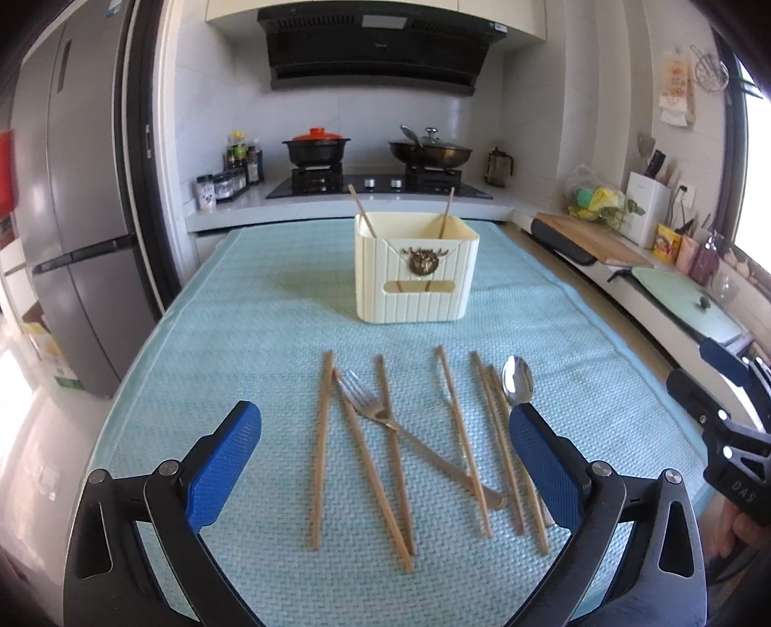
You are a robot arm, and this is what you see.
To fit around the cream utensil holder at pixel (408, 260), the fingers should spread 15 cm.
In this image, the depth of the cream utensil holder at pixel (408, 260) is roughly 36 cm.
